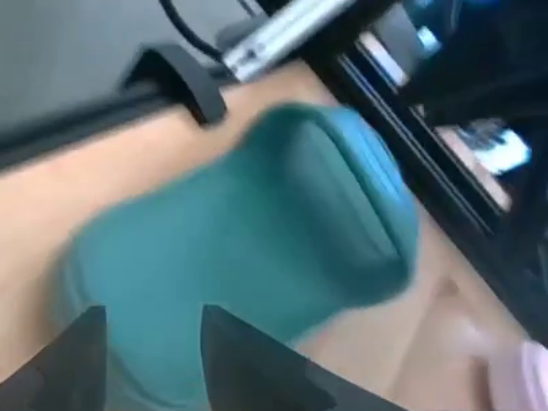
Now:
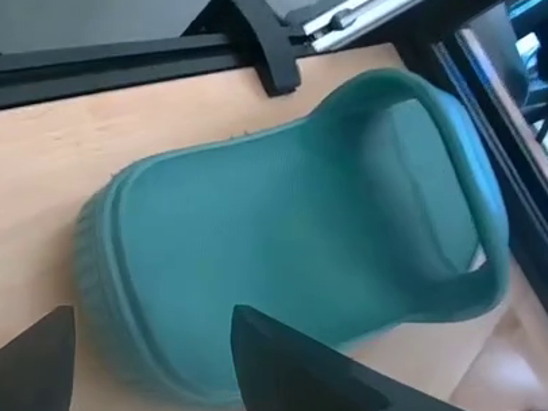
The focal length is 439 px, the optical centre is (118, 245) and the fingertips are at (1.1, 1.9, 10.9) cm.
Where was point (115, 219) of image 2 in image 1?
[81, 267]
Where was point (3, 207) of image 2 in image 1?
out of view
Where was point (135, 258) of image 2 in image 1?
[103, 296]
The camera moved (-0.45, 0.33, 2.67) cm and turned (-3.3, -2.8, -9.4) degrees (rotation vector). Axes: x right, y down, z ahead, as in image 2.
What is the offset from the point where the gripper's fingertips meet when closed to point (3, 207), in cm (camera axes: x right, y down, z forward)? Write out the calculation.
Same point in image 1: out of view, so can't triangulate
Depth: about 13.8 cm
Right of the camera = (x - centre x) * depth / focal length = (3 - 118) * 13.8 / 439 = -3.6 cm
Down from the camera = (y - centre y) * depth / focal length = (207 - 245) * 13.8 / 439 = -1.2 cm
From the fingertips = (right, down, depth) - fingertips = (-3.6, -1.2, 13.8) - (1.1, 1.9, 10.9) = (-4.7, -3.1, 2.9) cm
Between the fingers? no
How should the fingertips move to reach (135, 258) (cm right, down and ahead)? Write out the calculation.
Same point in image 1: (103, 296)
Lens distortion: small
With the camera's turn undone = (103, 296) rotated by (3.3, 2.8, 9.4) degrees = (118, 269)
Disparity in x = 118 - 135 = -17 px
Pixels from centre = 118 - 118 = 0 px
Depth = (focal length * move right - pixels from centre * move ahead) / disparity = (439 * (-0.45) - 0 * 2.67) / (-17) = (-197.55 - 0) / (-17) = -197.55 / (-17) = 11.6 cm
Right of the camera = (x - centre x) * depth / focal length = (135 - 118) * 11.6 / 439 = 0.4 cm
Down from the camera = (y - centre y) * depth / focal length = (258 - 245) * 11.6 / 439 = 0.3 cm
From the fingertips = (right, down, depth) - fingertips = (0.4, 0.3, 11.6) - (1.1, 1.9, 10.9) = (-0.7, -1.6, 0.7) cm
Between the fingers? maybe
